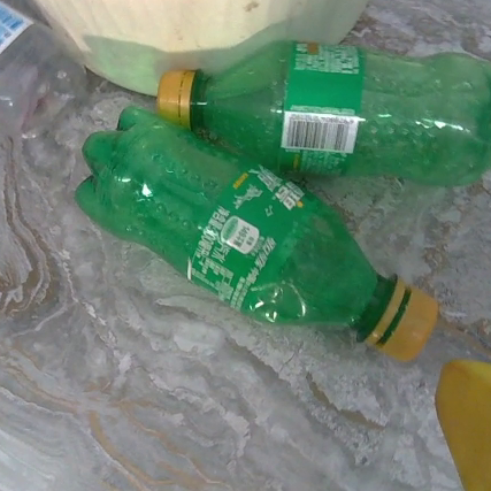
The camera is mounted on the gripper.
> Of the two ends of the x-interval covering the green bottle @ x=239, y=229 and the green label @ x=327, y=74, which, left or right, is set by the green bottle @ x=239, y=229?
left
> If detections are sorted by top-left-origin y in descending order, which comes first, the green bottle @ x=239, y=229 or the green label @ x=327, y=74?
the green bottle
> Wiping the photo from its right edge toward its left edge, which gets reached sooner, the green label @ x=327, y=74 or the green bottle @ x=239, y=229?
the green label
